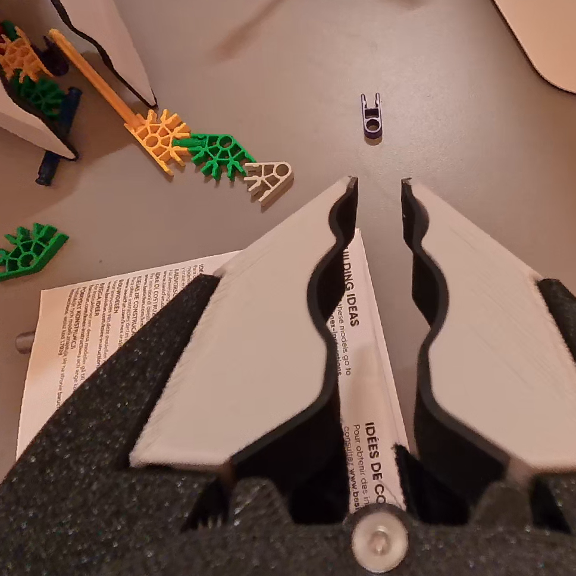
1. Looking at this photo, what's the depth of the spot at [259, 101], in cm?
25.3 cm.
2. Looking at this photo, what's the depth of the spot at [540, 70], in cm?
21.7 cm.
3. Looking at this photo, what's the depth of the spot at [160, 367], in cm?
8.3 cm.
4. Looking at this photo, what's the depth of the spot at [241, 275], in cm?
9.9 cm.
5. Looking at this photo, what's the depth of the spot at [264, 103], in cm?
25.3 cm.
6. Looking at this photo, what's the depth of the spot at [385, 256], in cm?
22.2 cm.
